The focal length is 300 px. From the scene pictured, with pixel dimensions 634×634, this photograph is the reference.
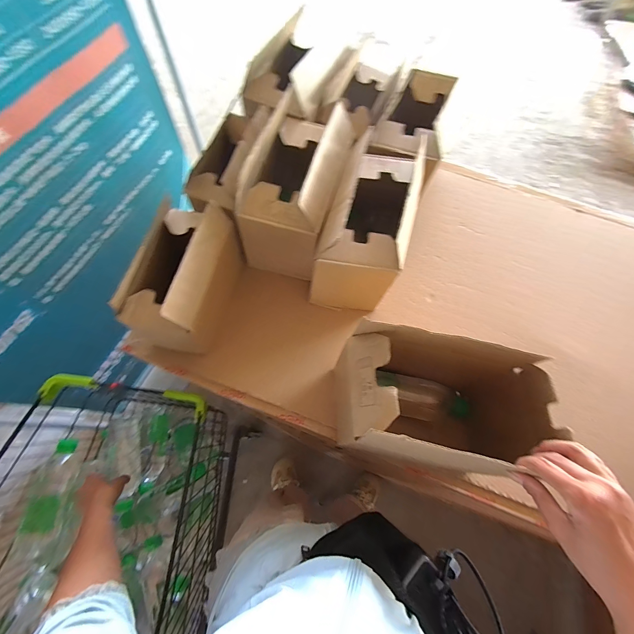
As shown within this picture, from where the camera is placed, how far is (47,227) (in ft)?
1.995

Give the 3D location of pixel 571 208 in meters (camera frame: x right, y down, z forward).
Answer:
(0.603, -0.256, 0.722)

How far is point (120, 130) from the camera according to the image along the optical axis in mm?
659

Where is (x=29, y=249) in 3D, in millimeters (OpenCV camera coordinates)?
(-574, -135, 597)

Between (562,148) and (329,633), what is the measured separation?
8.606 ft

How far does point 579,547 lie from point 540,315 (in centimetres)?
45.6

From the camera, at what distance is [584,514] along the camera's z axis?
25.1 cm

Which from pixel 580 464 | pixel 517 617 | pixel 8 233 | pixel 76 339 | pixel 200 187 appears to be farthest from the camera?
pixel 517 617

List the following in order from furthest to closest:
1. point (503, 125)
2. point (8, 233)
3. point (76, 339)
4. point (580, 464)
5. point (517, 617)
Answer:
1. point (503, 125)
2. point (517, 617)
3. point (76, 339)
4. point (8, 233)
5. point (580, 464)

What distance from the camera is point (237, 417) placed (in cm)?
120.9

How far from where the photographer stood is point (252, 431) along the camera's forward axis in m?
1.169

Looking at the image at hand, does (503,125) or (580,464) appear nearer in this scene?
(580,464)

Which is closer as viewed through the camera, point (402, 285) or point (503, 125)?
point (402, 285)

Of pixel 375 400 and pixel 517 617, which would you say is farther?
pixel 517 617

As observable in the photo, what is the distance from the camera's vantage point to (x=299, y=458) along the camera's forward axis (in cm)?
118.6

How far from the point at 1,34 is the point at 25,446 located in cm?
66.5

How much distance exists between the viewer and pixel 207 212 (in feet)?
1.388

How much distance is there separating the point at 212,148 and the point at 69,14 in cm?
33.9

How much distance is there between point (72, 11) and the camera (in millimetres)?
505

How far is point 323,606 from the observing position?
0.255 meters

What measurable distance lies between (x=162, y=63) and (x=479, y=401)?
3.152ft

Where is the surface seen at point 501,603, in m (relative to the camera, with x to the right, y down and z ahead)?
(0.680, 1.056, 1.104)

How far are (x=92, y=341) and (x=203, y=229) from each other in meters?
0.675
